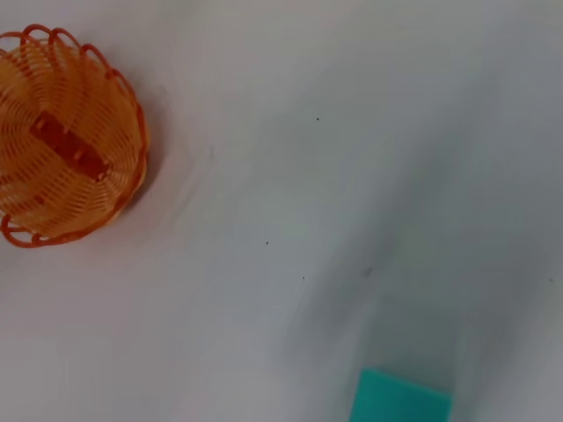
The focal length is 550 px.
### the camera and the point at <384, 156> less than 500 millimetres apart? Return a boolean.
True

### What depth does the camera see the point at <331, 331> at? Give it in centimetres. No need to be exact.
About 22 centimetres

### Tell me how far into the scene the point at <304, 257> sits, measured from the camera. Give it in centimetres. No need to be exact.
About 22 centimetres

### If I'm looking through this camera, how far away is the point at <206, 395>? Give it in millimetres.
About 224 millimetres

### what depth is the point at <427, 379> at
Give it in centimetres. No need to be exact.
About 21 centimetres

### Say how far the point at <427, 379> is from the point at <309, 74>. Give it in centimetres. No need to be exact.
About 13 centimetres

